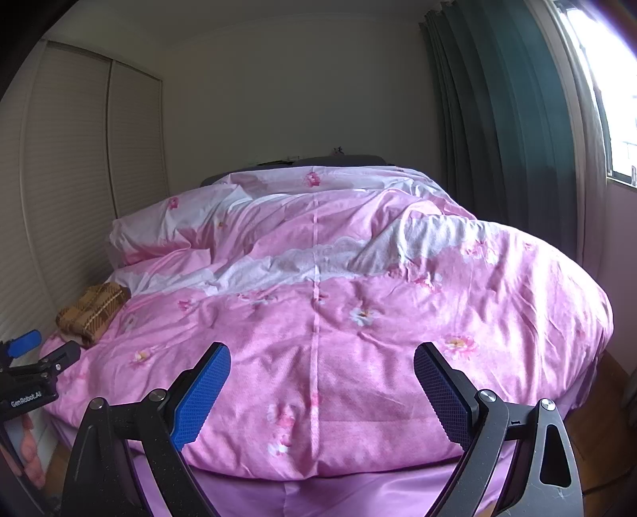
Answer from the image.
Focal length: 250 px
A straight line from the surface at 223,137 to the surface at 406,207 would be 2241 millimetres long.
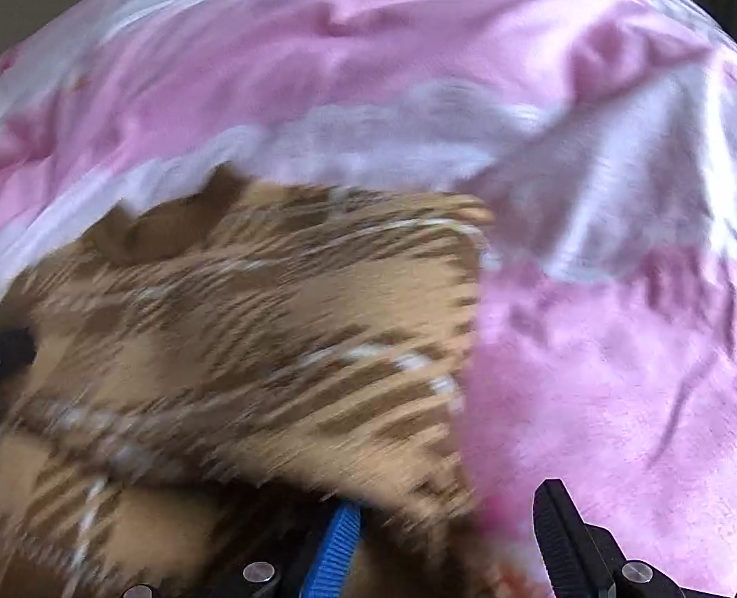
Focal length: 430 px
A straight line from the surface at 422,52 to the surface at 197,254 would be 182 millimetres long.
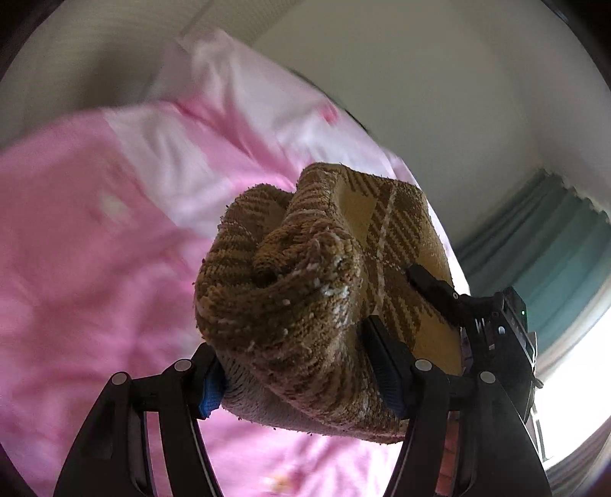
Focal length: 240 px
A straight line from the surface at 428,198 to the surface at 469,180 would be 550 millimetres long.
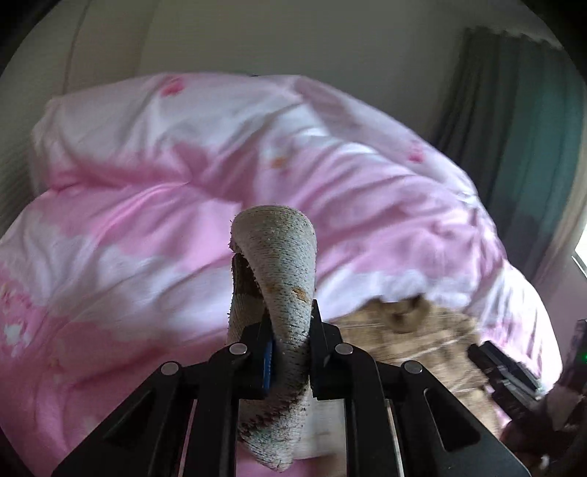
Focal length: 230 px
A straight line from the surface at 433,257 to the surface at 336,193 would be 225 millimetres long.
